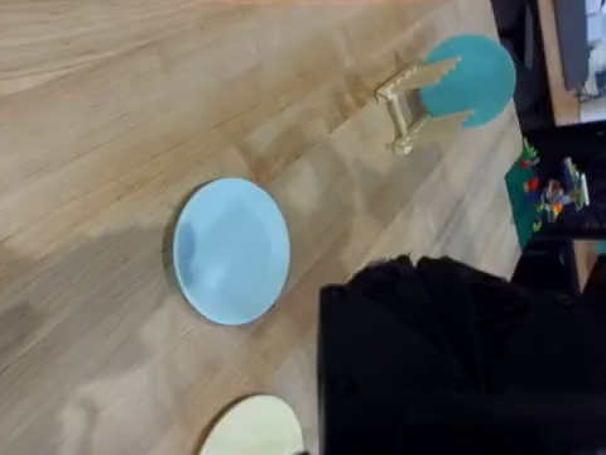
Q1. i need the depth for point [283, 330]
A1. 40.5 cm

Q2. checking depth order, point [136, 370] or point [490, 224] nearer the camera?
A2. point [136, 370]

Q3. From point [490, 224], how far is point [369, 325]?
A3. 70.7 cm

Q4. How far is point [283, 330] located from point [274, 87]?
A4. 21.7 cm

